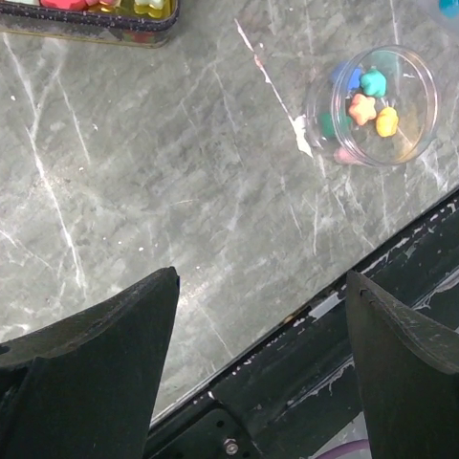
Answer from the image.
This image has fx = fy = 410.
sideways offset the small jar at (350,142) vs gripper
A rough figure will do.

Right: 0.06 metres.

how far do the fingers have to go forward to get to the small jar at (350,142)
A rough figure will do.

0.18 metres.

